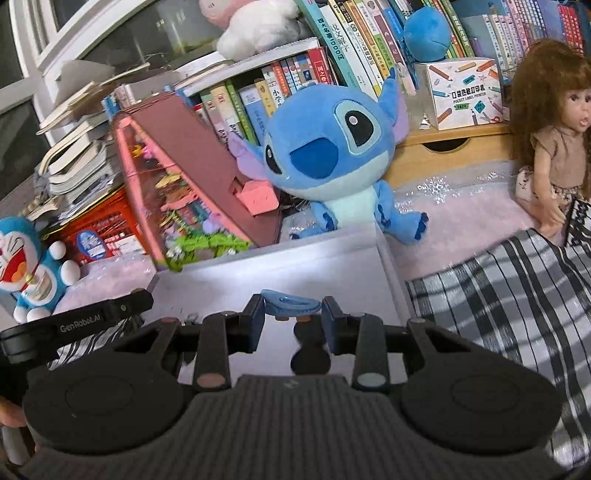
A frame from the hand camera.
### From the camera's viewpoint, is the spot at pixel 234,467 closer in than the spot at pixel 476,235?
Yes

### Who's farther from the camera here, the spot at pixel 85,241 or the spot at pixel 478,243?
The spot at pixel 85,241

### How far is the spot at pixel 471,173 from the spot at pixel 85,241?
0.726 m

